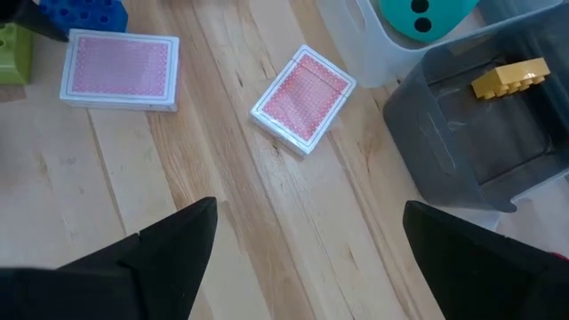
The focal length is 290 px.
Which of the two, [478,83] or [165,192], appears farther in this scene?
[478,83]

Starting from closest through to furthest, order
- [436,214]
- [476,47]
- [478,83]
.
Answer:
[436,214] → [476,47] → [478,83]

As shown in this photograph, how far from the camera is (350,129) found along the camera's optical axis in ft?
0.96

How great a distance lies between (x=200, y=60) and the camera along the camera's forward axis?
28.4 cm

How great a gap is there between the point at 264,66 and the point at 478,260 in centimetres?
26.2

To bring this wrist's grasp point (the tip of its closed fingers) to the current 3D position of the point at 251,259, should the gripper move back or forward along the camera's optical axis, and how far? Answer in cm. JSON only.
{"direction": "forward", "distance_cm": 14.3}

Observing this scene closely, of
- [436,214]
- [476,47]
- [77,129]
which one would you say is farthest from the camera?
[476,47]

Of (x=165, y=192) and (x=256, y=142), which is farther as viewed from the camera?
(x=256, y=142)

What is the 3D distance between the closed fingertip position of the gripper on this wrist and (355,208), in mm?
179

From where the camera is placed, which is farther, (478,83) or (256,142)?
(478,83)

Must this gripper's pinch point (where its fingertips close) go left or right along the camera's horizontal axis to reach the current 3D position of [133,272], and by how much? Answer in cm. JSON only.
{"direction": "left", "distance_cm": 4.1}

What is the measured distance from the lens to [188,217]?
86 millimetres

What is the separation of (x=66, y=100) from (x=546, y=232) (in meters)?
0.48

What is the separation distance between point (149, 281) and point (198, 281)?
29 millimetres

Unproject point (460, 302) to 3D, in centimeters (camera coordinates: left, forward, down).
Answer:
(-4.8, 7.7, 3.8)

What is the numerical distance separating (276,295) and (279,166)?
0.11 m

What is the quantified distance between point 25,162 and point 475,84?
1.452 ft

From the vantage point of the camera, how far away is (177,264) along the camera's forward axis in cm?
7.6

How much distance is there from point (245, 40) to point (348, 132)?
0.14 meters

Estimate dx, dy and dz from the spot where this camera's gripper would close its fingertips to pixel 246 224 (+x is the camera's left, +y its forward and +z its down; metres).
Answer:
(0.044, 0.148, 0.038)

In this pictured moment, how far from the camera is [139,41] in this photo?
25.7 centimetres

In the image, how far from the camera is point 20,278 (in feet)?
0.12

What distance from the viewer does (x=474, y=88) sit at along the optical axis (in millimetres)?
316

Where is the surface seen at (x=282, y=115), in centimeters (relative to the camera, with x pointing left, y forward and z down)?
(0.1, 26.5, -4.2)

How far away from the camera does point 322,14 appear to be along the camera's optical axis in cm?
31.5

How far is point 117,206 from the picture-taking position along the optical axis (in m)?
0.24

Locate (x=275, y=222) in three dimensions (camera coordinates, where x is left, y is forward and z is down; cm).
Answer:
(0.8, 26.2, 5.6)
